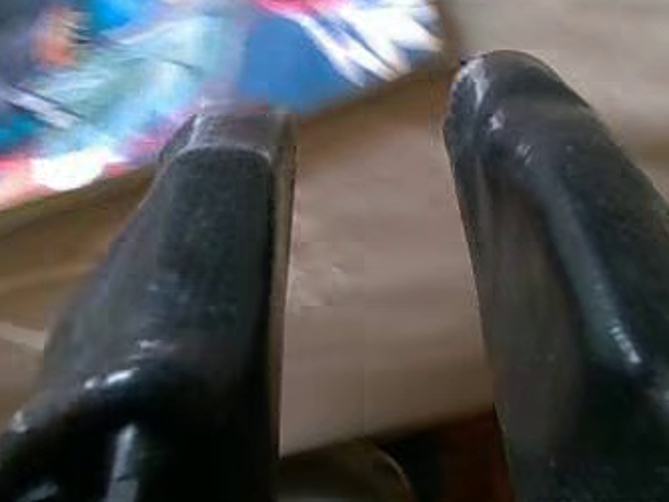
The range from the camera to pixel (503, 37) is 20.7cm.
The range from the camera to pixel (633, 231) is 6.2cm.
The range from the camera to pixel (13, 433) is 6.9cm.
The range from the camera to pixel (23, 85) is 23.1cm.
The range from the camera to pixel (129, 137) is 22.3cm.
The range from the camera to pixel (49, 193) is 22.6cm.
